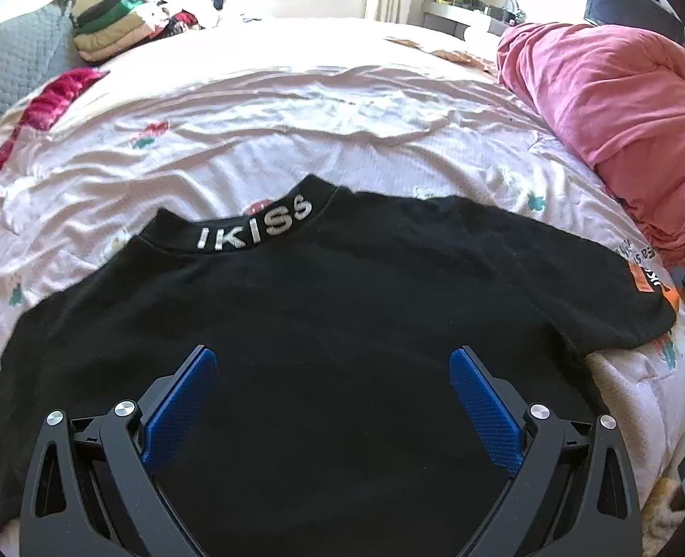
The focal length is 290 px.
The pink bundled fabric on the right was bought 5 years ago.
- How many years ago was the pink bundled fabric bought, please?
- The pink bundled fabric was bought 5 years ago.
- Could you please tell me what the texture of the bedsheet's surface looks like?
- The sheet looks wrinkled, with many soft creases running across it.
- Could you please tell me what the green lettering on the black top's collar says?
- The lettering on the collar is actually white or silvery rather than green, and it appears to read "IKISS".
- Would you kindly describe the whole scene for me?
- A dark garment is spread out on a bed covered with a pale printed sheet, with two gripper fingers reaching in from the bottom of the view. A bundle of pink fabric rests on the right side, and a stack of folded fabrics sits at the upper left.
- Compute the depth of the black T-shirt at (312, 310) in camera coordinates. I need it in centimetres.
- 17.4cm
